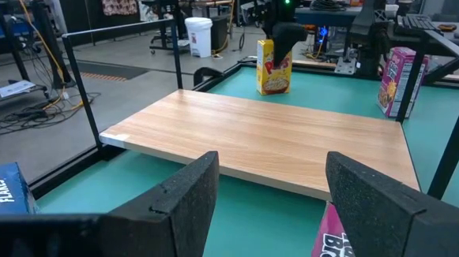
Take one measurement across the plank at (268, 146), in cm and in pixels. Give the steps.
Physical span ≈ 40.0 cm
Endpoints: (117, 123), (412, 168)
Span in the image = √((412 − 117)² + (168 − 123)²) = 298 px
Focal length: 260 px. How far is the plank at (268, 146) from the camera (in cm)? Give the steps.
Depth = focal length × physical span / span in the image = 260 × 40.0 / 298 = 34.9 cm
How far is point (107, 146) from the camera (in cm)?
38.2
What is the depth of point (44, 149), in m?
1.808
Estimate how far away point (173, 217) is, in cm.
6.0
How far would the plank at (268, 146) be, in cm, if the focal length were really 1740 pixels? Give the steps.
Depth = focal length × physical span / span in the image = 1740 × 40.0 / 298 = 233.6 cm
